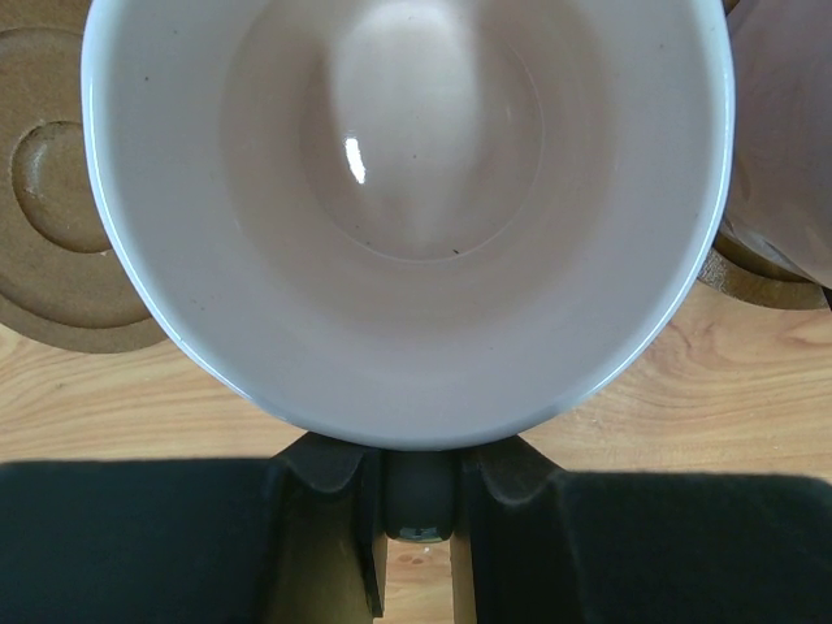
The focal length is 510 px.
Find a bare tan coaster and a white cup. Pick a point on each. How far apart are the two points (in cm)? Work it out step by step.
Bare tan coaster: at (68, 295), depth ≈ 17.0 cm
White cup: at (414, 220), depth ≈ 14.4 cm
Gap across the image ≈ 11.9 cm
Depth gap = 17.0 - 14.4 = 2.6 cm
Total distance = √(gap across the image² + depth gap²) = √(11.9² + 2.6²) = 12.2 cm
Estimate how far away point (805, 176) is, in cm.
9.5
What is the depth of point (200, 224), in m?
0.096
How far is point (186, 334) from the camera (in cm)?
8.5
